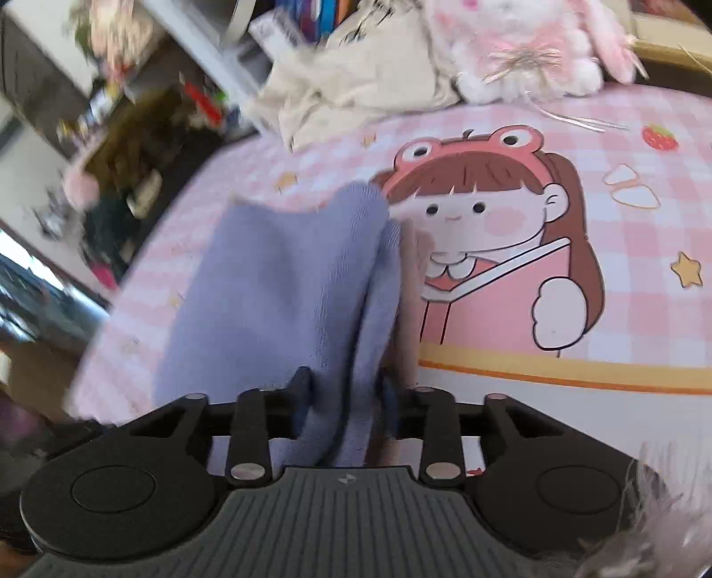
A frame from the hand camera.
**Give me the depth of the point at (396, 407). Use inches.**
3.6

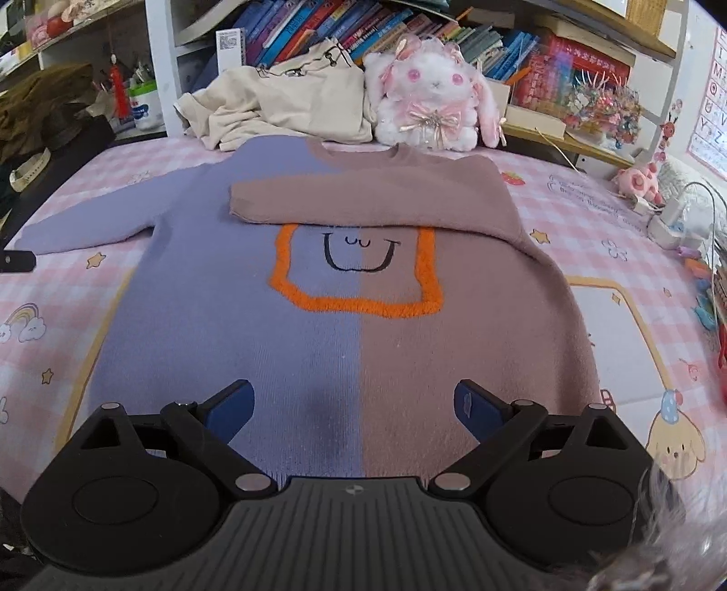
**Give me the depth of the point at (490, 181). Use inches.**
14.0

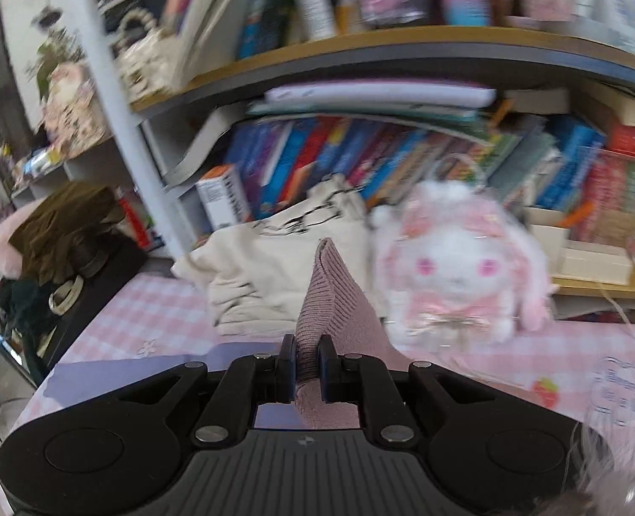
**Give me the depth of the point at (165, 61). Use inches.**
12.6

